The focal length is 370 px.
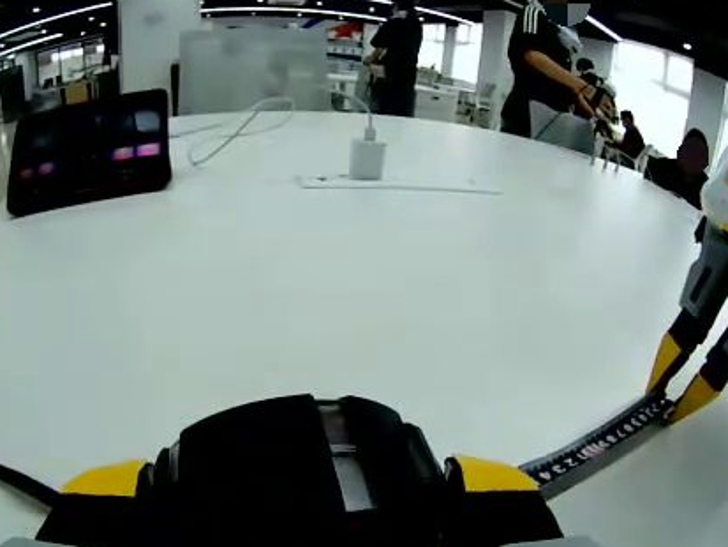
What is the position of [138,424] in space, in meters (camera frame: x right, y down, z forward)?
(-0.113, 0.077, 0.153)

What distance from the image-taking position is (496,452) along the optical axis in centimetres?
17.4

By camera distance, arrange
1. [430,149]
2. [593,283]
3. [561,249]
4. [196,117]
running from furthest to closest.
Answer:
[196,117]
[430,149]
[561,249]
[593,283]

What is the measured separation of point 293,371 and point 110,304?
14.8 cm

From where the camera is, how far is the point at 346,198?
438 mm

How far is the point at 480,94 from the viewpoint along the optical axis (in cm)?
547.2

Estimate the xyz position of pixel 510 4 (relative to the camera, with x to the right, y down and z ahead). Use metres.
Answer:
(2.583, -4.396, 4.633)

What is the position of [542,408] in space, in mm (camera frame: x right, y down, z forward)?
(113, 81, 203)

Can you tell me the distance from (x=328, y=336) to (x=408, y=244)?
15.3cm

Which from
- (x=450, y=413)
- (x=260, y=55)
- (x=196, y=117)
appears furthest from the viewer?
(x=260, y=55)

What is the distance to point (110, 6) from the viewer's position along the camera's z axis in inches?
131.69

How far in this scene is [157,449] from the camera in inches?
5.69

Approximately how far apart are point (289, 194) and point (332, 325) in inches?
9.17

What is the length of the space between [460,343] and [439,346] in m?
0.017

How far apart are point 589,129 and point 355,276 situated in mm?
1561

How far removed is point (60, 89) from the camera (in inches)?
140.21

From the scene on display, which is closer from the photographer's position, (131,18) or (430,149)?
(430,149)

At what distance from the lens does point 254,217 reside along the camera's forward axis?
0.364 m

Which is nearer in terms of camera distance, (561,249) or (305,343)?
(305,343)

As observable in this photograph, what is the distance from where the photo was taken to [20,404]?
0.136 m

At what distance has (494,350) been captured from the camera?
24.3 cm

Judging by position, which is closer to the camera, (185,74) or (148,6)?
(185,74)

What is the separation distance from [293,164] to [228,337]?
0.375m
